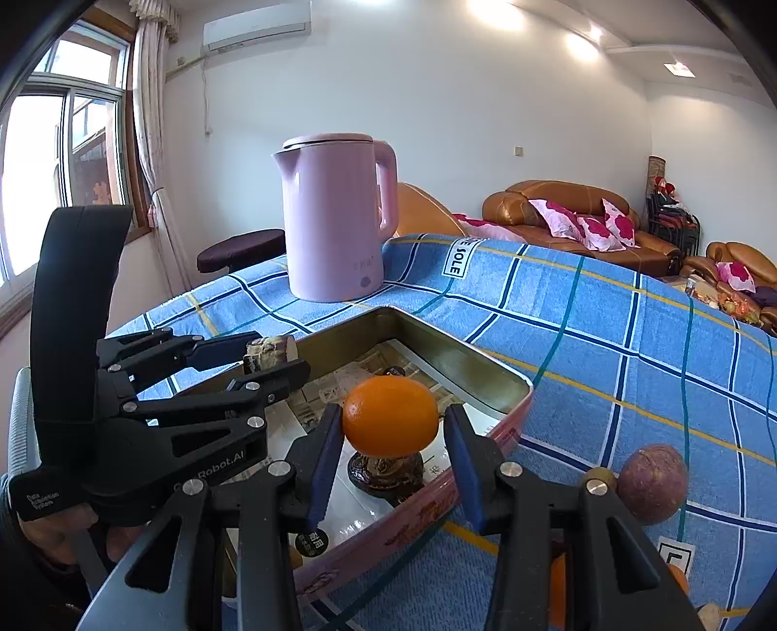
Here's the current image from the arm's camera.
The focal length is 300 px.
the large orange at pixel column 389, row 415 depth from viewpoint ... 10.7 cm.
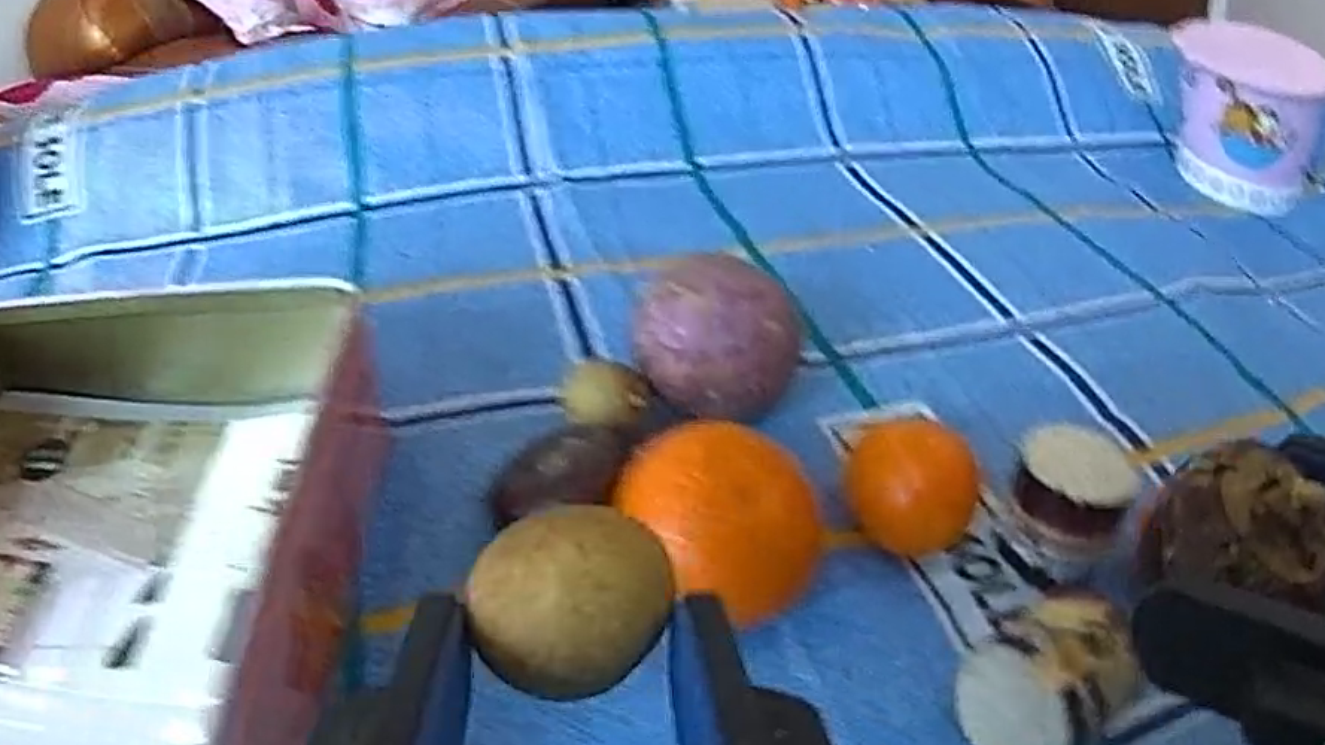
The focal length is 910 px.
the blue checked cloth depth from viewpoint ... 41.1 cm.
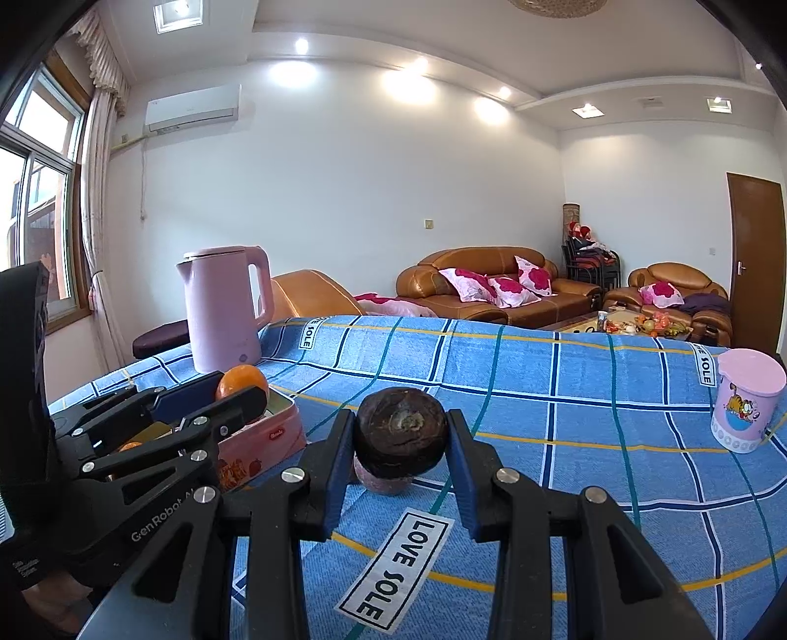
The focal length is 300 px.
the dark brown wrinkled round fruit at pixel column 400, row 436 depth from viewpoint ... 10.4 cm.
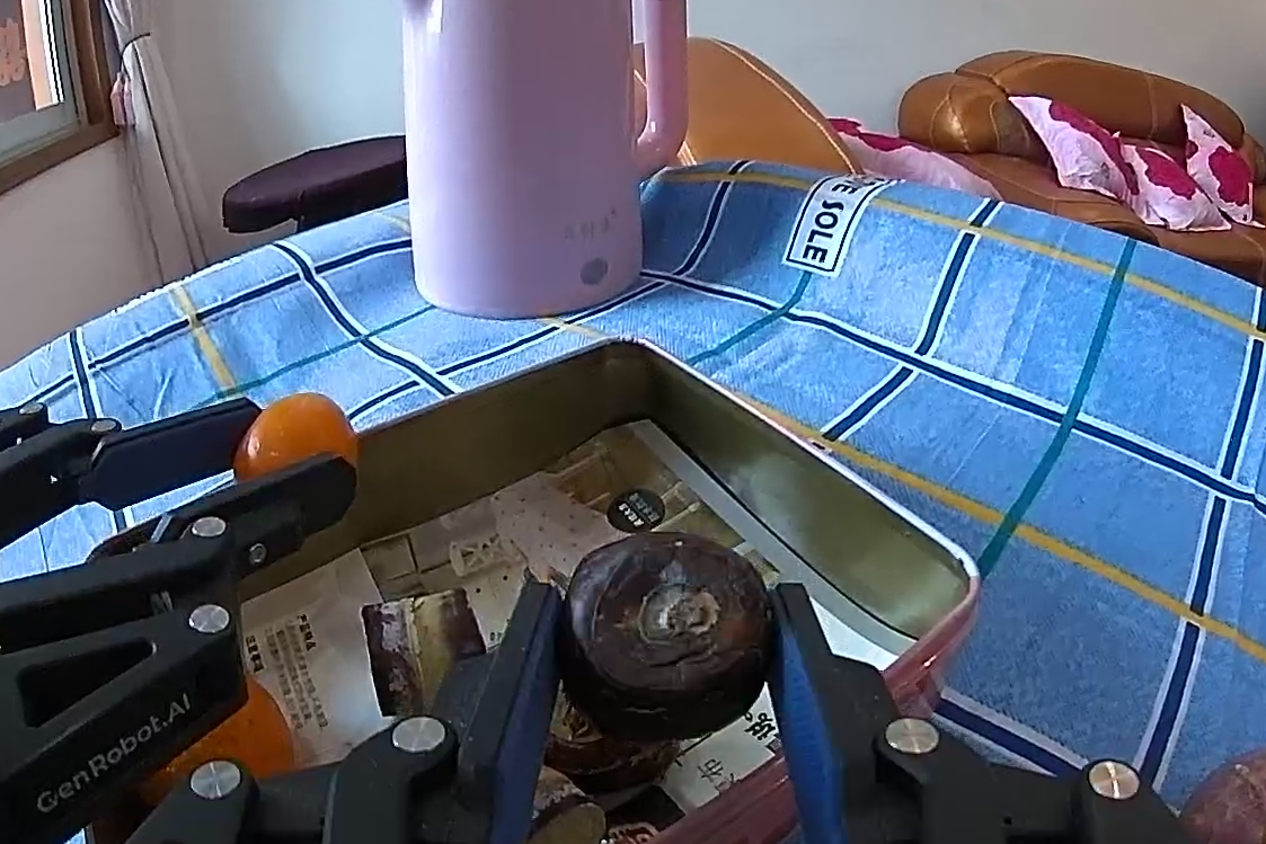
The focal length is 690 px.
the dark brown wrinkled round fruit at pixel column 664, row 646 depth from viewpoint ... 10.4 cm.
